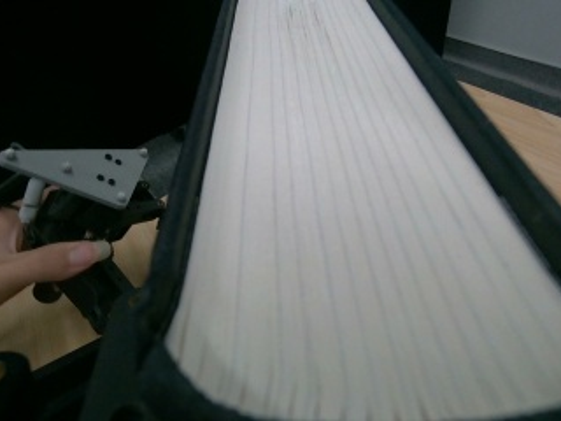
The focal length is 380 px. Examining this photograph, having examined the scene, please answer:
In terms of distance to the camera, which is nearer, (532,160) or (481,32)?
(532,160)

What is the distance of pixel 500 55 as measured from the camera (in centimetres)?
145.7

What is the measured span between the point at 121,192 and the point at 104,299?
75 mm

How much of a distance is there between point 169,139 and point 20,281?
145.7 cm

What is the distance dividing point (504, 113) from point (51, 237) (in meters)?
0.45

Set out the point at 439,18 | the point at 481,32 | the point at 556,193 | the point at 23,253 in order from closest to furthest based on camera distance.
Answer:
the point at 23,253, the point at 556,193, the point at 439,18, the point at 481,32

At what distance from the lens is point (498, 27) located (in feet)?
4.64

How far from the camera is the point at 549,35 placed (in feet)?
4.26

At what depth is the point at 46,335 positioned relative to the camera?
1.090ft

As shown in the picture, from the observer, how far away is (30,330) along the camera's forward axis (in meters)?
0.34

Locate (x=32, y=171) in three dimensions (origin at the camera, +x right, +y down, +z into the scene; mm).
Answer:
(-147, -23, 223)

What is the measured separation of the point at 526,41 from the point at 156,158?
4.748 ft

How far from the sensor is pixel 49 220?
9.75 inches

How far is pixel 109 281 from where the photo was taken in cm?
26.5

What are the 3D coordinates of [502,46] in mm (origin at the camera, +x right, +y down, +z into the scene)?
(840, -621, 1445)

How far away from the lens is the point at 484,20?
1.44 m

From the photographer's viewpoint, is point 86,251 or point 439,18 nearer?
point 86,251
